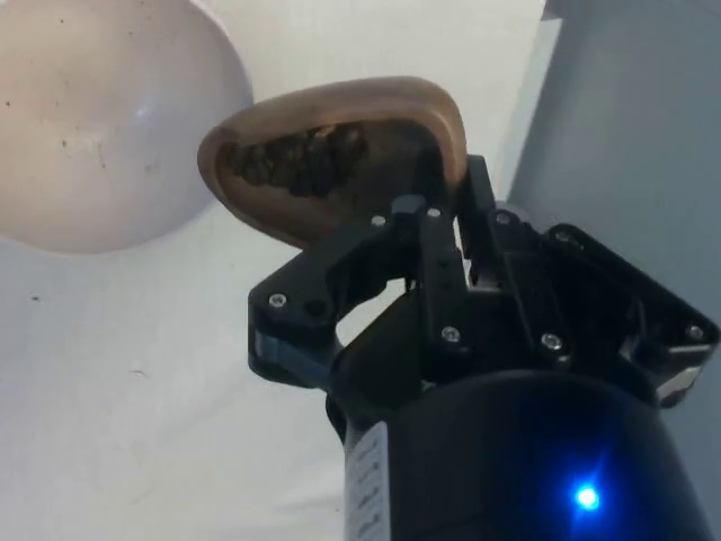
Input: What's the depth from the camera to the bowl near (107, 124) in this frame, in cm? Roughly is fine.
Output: 30 centimeters
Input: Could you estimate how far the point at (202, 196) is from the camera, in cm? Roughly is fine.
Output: 35 centimeters
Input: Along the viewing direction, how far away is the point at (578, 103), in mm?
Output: 502 millimeters
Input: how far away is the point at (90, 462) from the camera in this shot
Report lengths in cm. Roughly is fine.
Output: 42 centimeters
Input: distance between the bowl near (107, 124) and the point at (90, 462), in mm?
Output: 221 millimeters
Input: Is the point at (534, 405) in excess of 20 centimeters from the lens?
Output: Nope
